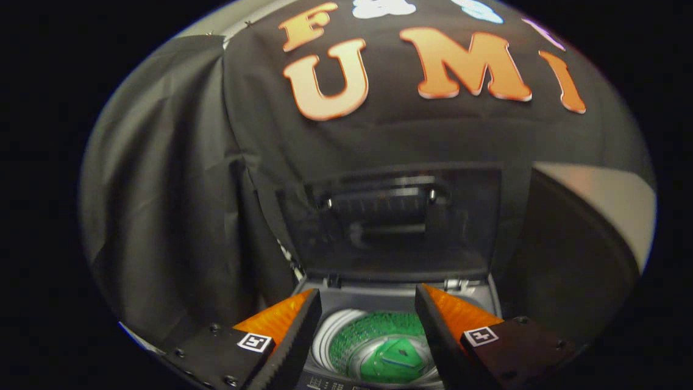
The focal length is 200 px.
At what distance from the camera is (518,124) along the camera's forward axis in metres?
0.37

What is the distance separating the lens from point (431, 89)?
439mm

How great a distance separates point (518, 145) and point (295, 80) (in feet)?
2.45

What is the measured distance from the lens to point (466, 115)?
0.43 metres

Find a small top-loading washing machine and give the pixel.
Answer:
(391, 295)

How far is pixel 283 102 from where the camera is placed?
2.082 feet

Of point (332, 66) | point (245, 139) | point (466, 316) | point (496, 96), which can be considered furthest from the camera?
point (245, 139)

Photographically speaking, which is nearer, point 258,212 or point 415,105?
point 415,105

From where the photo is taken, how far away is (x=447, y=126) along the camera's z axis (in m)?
0.47

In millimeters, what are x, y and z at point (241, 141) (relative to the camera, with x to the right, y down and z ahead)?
(-397, -237, 658)

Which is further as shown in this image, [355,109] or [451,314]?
[355,109]

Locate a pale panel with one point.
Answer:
(611, 211)

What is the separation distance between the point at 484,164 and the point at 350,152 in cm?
41.0

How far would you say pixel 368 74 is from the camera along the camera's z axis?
0.49 meters

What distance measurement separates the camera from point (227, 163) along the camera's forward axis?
616 mm

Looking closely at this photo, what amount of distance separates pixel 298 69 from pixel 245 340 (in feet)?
2.55

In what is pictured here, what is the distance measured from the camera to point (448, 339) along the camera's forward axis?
0.200 ft

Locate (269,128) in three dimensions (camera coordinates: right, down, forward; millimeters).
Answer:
(-293, -293, 682)

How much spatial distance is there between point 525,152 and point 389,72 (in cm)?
47.4

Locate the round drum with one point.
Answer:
[373,345]
